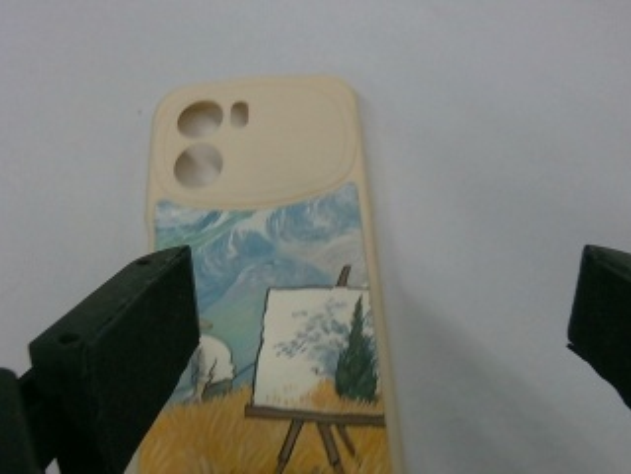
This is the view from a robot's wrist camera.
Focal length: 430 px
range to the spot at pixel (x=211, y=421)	13.6 cm.
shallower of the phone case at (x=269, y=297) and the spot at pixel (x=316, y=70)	The phone case at (x=269, y=297).
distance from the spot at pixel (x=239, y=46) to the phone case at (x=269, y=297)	12.1 cm.
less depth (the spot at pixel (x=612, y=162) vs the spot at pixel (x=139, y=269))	The spot at pixel (x=139, y=269).
